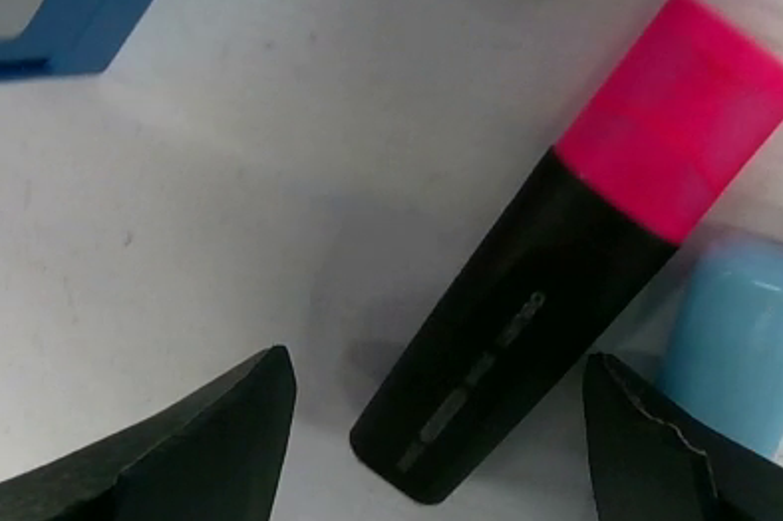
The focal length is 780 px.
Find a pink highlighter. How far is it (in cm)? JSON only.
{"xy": [696, 96], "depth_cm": 11.7}
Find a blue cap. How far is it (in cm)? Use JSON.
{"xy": [758, 305], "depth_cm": 12.5}
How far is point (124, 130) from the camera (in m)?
0.155
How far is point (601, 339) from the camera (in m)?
0.150
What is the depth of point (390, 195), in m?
0.149
